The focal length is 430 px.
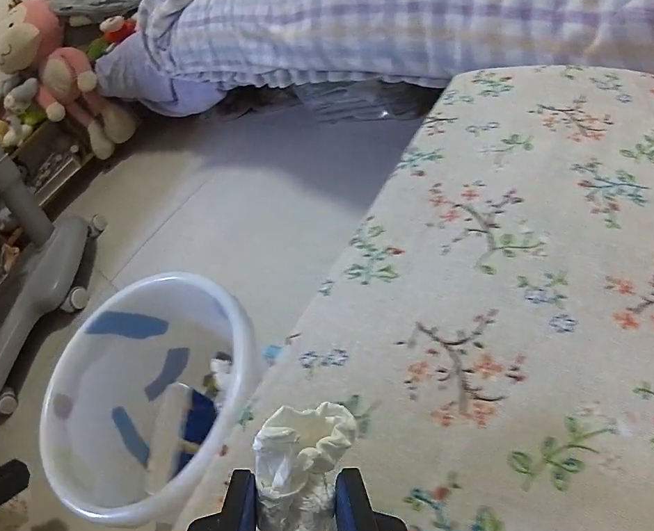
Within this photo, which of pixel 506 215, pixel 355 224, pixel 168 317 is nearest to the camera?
pixel 506 215

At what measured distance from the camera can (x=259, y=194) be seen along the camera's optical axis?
35.83 inches

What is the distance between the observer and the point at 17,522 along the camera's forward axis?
44.2cm

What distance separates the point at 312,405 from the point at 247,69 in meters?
0.73

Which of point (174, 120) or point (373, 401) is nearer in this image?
point (373, 401)

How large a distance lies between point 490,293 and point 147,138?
1.57 m

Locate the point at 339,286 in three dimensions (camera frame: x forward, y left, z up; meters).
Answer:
(0.229, -0.007, -0.011)

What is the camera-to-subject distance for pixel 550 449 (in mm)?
132

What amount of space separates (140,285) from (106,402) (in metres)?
0.11

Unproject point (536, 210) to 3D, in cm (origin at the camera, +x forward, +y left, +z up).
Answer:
(20.9, -11.0, 3.5)

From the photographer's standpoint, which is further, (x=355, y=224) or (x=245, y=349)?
(x=355, y=224)

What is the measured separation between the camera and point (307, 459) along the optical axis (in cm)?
10.7

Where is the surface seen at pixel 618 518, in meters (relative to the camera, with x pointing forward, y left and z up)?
(0.106, -0.106, -0.079)

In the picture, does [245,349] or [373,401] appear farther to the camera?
[245,349]

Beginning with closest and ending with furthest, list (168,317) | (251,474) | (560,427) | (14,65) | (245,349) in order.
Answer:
(251,474) → (560,427) → (245,349) → (168,317) → (14,65)

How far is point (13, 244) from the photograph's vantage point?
1300 mm

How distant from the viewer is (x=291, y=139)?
1.02m

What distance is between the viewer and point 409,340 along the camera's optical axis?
0.19 metres

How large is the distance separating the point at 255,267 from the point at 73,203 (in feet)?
3.60

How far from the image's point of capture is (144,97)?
1.16m

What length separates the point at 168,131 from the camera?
1426 millimetres

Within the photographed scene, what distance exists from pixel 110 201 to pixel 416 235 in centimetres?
127.7

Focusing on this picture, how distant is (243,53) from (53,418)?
67.3cm
